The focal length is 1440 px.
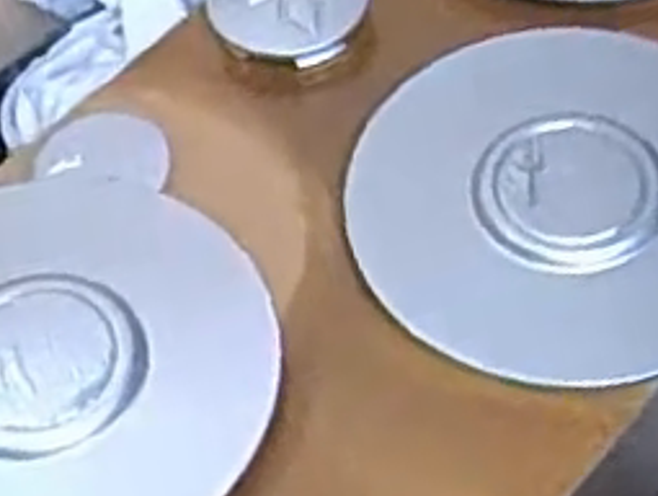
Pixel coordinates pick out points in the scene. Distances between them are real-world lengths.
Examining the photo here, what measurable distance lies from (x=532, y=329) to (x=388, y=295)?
47 mm

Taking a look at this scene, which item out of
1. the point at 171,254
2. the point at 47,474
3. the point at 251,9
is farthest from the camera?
the point at 251,9

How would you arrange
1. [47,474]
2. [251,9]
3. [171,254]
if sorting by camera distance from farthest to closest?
[251,9] > [171,254] > [47,474]

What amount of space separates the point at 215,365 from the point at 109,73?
152 mm

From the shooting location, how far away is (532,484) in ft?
1.358

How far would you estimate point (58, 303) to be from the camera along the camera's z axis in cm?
44.9

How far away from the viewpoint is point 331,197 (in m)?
0.480

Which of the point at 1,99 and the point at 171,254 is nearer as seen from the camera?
the point at 171,254

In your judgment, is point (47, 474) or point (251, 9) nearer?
point (47, 474)

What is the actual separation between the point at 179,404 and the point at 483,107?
147 millimetres

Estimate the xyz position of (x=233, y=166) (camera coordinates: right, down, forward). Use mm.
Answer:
(-32, -27, 493)

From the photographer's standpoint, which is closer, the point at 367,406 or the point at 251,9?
the point at 367,406

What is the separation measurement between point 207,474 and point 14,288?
0.304ft

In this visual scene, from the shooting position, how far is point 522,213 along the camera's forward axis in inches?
18.02

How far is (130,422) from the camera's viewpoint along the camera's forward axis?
1.387 feet

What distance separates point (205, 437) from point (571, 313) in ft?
0.383

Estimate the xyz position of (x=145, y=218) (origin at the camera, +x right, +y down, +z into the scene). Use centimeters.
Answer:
(-5.9, -0.9, 47.2)

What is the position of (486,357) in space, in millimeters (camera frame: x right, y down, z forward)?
(48, 33, 433)

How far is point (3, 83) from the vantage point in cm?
53.8

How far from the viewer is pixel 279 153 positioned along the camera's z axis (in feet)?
1.639

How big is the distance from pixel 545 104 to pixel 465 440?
0.127 metres

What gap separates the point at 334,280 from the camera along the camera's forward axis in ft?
1.501

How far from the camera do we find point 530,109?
48.4cm
